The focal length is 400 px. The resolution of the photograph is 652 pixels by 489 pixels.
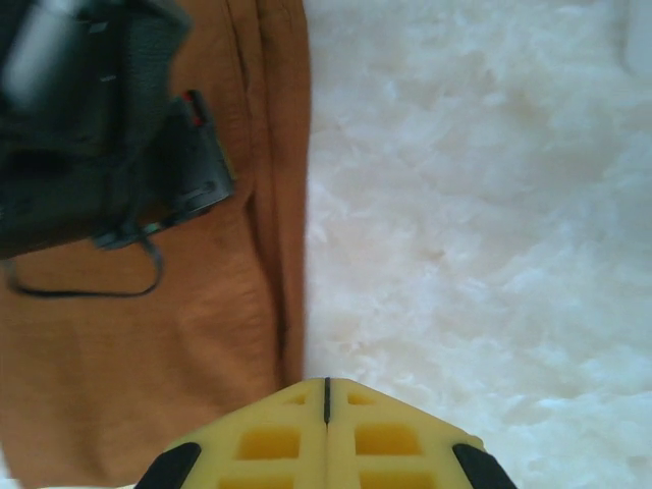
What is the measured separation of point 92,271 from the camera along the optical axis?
12.71 inches

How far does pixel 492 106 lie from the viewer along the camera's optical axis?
0.992ft

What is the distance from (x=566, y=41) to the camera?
30.3 centimetres

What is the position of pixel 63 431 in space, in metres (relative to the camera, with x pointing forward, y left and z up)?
(0.288, 0.191, -0.133)

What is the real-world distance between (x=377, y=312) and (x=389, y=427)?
21.6cm

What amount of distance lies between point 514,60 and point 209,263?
282 millimetres

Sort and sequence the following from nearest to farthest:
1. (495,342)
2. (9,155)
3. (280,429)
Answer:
(280,429), (9,155), (495,342)

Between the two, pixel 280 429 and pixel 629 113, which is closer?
pixel 280 429

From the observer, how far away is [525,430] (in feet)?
0.81

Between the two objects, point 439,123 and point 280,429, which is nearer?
point 280,429

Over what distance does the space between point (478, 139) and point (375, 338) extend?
0.546 feet

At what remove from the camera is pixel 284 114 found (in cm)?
32.1

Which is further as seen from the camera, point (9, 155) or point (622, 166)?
point (622, 166)

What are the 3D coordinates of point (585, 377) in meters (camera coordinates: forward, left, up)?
(0.249, -0.162, -0.081)

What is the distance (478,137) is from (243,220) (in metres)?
0.19

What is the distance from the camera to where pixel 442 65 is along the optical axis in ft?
1.05

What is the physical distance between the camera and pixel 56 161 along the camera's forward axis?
15.1 cm

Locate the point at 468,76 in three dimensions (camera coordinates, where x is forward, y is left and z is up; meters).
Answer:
(0.312, -0.111, 0.135)

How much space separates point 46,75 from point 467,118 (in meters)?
0.27

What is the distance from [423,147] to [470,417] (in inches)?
7.61

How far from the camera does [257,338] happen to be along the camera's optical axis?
11.07 inches

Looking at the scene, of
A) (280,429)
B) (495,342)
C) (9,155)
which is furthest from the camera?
(495,342)

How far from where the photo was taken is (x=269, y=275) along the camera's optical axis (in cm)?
29.8
